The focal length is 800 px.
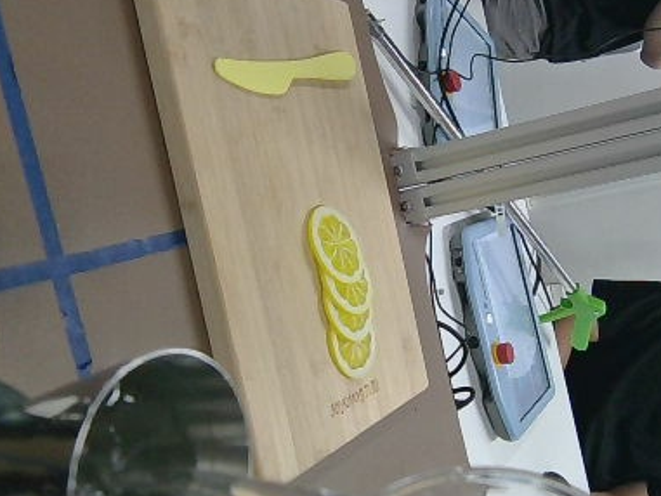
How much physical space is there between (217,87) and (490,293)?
2.215 feet

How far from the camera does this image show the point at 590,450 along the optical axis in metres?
1.63

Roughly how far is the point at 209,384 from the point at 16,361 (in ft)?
0.76

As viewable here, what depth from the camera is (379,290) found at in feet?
2.06

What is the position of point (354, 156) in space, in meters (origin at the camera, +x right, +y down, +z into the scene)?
(0.019, -0.072, 0.632)

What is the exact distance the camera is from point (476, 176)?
0.67 meters

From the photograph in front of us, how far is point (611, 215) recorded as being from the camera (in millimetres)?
2503

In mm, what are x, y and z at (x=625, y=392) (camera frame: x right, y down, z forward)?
(604, 297, 1592)

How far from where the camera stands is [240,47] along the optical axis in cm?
52.9

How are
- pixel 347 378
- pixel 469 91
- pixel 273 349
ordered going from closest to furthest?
pixel 273 349
pixel 347 378
pixel 469 91

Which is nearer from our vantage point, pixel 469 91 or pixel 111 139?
pixel 111 139

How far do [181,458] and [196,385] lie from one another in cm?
2.0

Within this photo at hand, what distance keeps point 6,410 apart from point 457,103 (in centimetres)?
97.4

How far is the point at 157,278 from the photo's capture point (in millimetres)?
454

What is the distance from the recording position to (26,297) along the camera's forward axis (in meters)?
0.38

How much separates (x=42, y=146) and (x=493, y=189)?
1.242 ft

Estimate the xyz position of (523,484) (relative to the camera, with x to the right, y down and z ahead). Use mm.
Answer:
(33, 41, 135)

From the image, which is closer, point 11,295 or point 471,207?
point 11,295

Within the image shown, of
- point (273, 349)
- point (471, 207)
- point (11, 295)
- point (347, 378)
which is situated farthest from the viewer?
point (471, 207)

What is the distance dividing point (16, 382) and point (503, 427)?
0.80m

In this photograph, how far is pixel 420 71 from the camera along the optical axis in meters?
1.06

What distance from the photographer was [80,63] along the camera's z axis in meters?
0.44

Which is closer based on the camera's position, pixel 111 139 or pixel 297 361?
pixel 111 139
